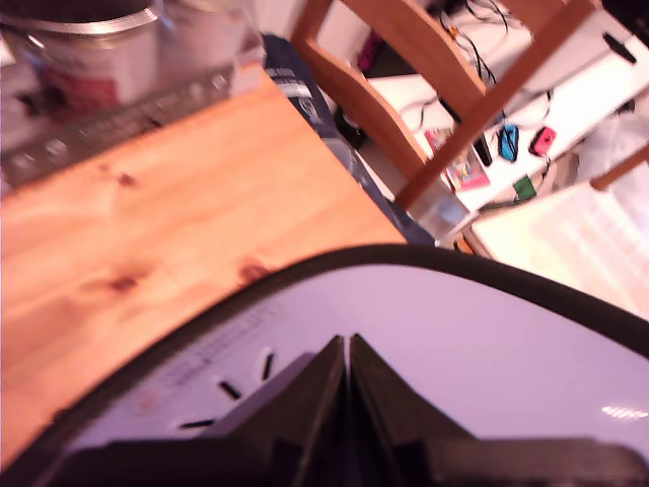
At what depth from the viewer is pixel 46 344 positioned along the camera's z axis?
1.080 feet

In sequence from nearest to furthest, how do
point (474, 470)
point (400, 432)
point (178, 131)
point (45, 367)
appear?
point (474, 470) → point (400, 432) → point (45, 367) → point (178, 131)

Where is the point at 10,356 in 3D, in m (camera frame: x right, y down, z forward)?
(-0.219, 0.080, 0.318)

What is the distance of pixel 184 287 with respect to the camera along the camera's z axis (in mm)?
379

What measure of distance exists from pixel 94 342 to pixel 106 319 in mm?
19

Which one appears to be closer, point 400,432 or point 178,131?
point 400,432

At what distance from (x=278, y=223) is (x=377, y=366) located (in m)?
0.335

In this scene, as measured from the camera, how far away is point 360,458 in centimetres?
10.2

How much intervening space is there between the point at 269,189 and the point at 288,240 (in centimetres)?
5.8

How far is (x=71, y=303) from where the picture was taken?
0.347 m

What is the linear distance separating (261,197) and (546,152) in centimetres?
88.9

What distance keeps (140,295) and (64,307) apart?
5.3cm

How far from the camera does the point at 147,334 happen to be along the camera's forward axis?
354 millimetres

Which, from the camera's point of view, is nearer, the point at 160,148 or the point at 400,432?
the point at 400,432

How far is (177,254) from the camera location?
0.391 m

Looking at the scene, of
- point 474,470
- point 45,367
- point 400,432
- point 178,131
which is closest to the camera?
point 474,470

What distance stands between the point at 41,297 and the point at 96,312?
4.0 centimetres

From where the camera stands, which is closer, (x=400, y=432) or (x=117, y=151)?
(x=400, y=432)

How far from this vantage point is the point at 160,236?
0.393 m

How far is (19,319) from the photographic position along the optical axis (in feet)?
1.085

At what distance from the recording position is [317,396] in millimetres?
94

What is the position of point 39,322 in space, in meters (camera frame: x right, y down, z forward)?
(-0.209, 0.058, 0.334)

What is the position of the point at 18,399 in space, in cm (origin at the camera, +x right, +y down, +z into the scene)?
(-20.7, 10.6, 30.9)
